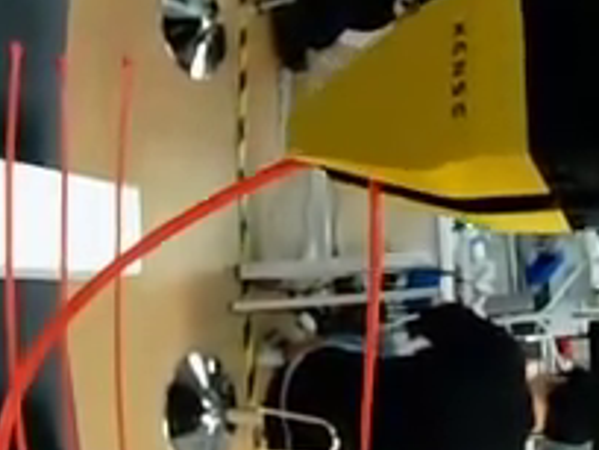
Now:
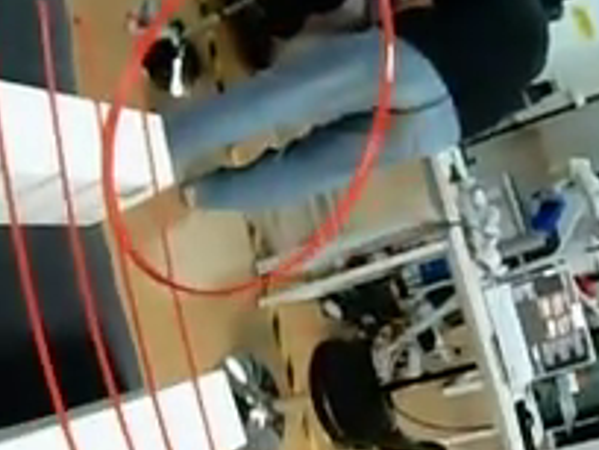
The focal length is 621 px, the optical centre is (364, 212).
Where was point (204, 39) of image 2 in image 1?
[236, 27]
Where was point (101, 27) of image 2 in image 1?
out of view
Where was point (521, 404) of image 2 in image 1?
out of view
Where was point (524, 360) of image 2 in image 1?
hidden
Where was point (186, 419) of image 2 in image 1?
out of view
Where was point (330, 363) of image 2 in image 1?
[291, 389]
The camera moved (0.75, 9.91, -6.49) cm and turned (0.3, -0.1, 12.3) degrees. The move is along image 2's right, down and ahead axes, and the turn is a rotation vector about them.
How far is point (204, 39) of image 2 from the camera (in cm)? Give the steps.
Same point in image 1: (236, 27)
Lens distortion: too large to triangulate
Depth by eye ≈ 233.2 cm
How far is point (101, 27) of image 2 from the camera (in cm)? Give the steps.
Same point in image 1: out of view, so can't triangulate
Depth by eye ≈ 176.7 cm
